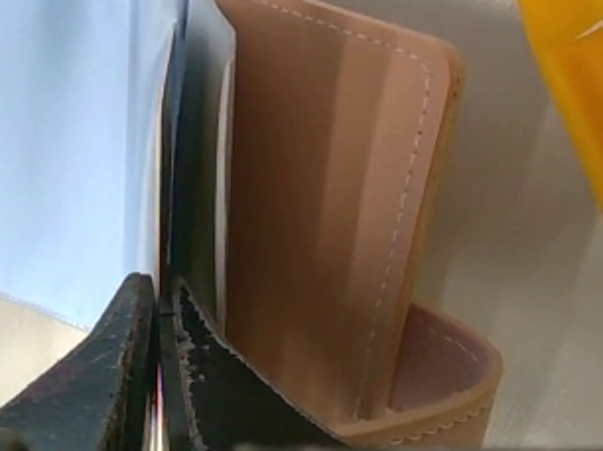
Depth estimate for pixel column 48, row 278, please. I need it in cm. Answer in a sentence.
Along the camera's viewing axis, pixel column 48, row 278 is 18.8 centimetres out.
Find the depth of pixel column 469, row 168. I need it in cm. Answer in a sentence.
Judging by eye, pixel column 469, row 168 is 13.2 centimetres from the camera.
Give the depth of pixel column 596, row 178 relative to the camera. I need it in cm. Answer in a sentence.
Judging by eye, pixel column 596, row 178 is 8.7 centimetres from the camera.
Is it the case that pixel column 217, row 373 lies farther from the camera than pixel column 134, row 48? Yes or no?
No.
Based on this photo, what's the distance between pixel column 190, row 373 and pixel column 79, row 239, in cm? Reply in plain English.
Straight-line distance, pixel column 190, row 373 to pixel column 79, row 239: 9.8 centimetres.
